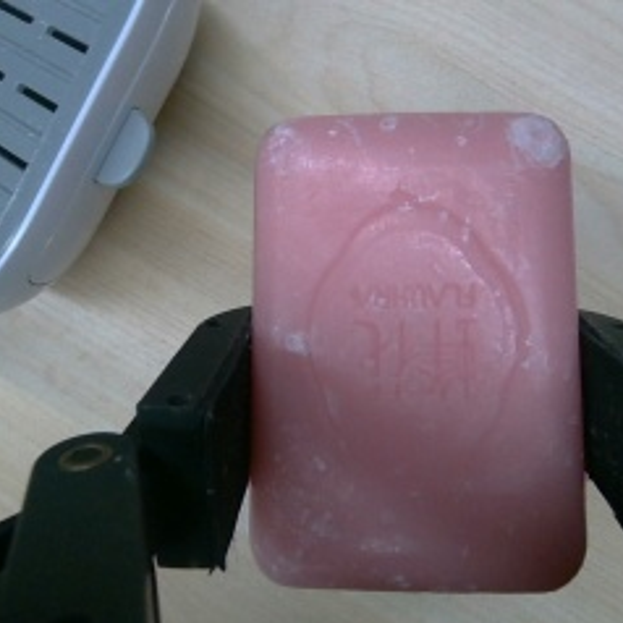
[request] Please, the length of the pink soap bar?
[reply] It measures roughly 7.1 cm.
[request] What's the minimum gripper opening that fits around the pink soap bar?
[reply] Around 4.9 cm across.
